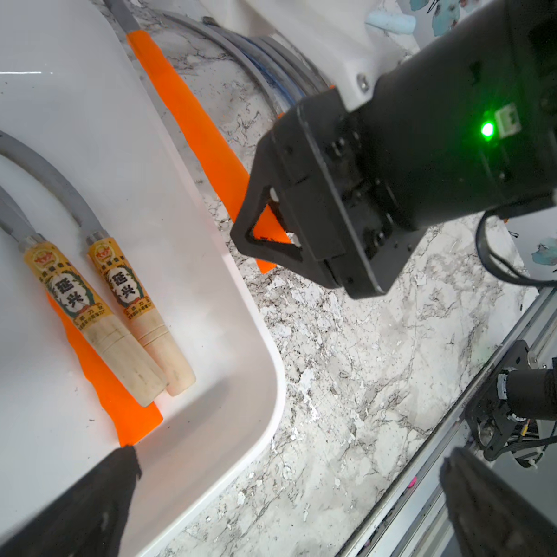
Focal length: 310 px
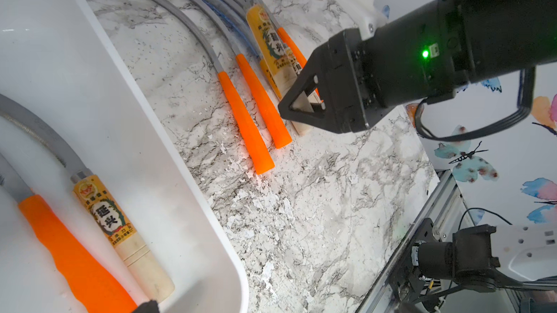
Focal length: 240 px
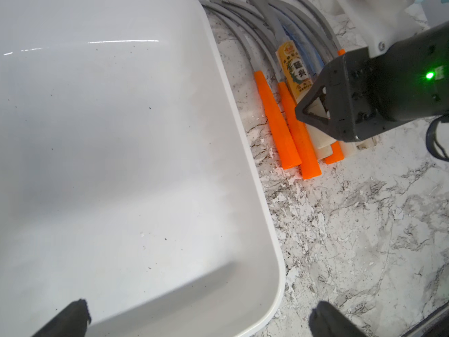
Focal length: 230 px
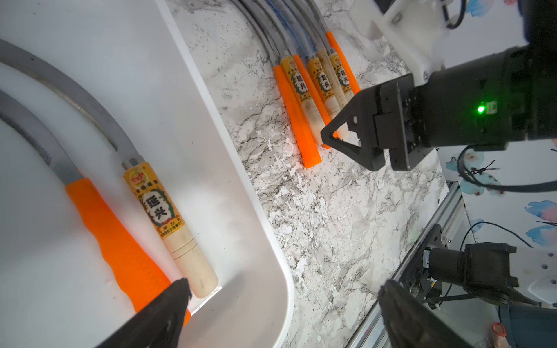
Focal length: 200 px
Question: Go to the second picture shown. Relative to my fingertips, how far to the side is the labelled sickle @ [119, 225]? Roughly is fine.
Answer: 5 inches left

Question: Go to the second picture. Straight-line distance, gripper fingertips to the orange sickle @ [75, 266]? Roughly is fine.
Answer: 8 inches

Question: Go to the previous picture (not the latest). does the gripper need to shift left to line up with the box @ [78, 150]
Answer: yes

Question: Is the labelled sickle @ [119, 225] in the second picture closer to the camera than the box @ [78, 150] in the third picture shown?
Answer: yes

